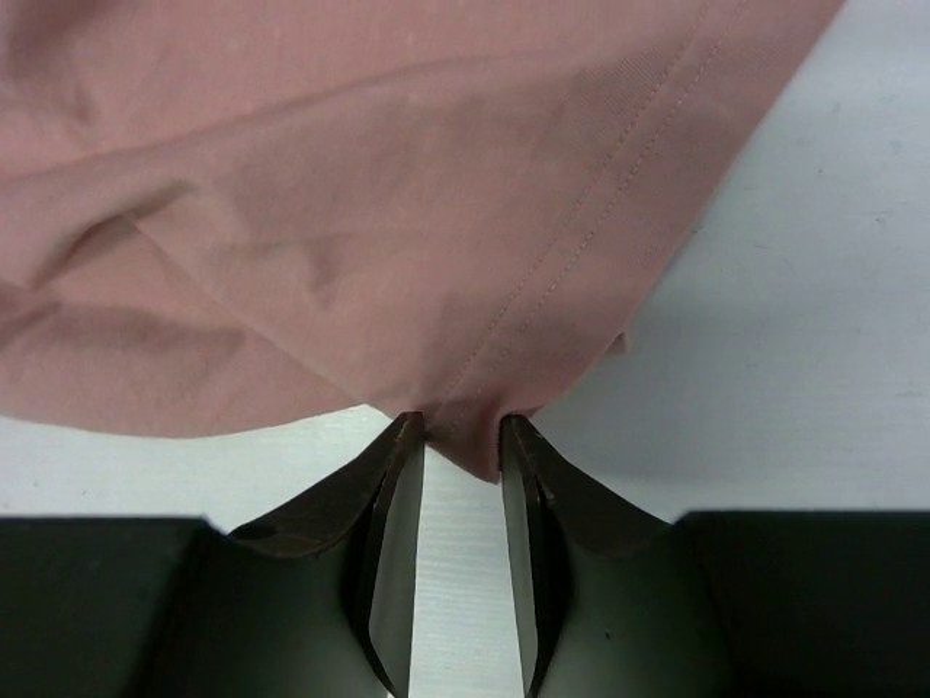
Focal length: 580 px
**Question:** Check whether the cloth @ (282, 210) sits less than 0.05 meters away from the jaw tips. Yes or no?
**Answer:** No.

